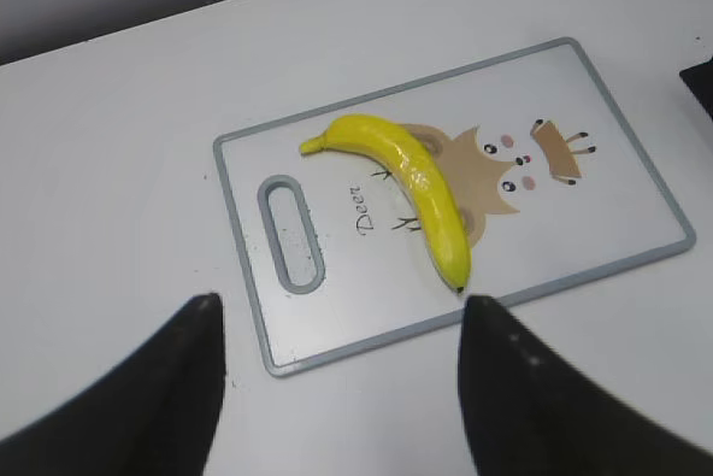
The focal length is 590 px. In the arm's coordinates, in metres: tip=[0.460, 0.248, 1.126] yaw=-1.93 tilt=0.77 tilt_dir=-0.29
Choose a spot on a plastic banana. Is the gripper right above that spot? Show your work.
Plastic banana: at (414, 186)
Going straight down, the gripper lands at: (362, 411)
Gap right in the image ≈ 0.046 m
Gap up in the image ≈ 0.172 m
Image right, in the arm's axes = (cos(yaw), sin(yaw)) = (cos(-1.93), sin(-1.93)) = (-0.352, -0.936)
Image up, in the arm's axes = (-sin(yaw), cos(yaw)) = (0.936, -0.352)
Move = gap right × image right + gap up × image up = 0.046 × (-0.352, -0.936) + 0.172 × (0.936, -0.352) = (0.145, -0.104) m
Target = tip + move = (0.460, 0.248) + (0.145, -0.104) = (0.605, 0.144) m
Length of the move = √(0.145² + (-0.104)²) = 0.178 m
Lined up (within 0.02 m)? 0.178 ≥ 0.02, so no
